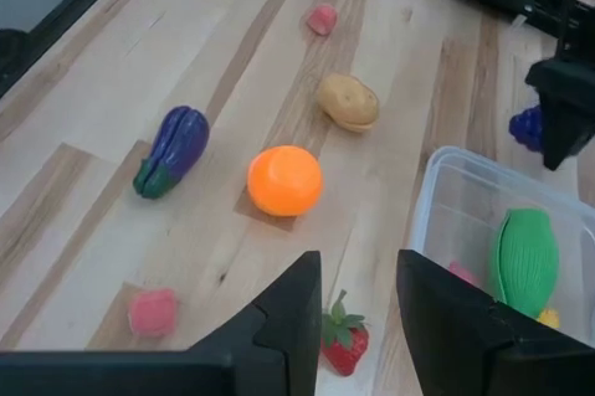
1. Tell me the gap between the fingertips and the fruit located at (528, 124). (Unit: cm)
35.2
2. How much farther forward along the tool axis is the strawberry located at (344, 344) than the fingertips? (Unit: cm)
10.6
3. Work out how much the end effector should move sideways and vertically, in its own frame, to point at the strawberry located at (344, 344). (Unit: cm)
right by 0.3; down by 11.9
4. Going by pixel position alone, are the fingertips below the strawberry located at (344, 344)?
no
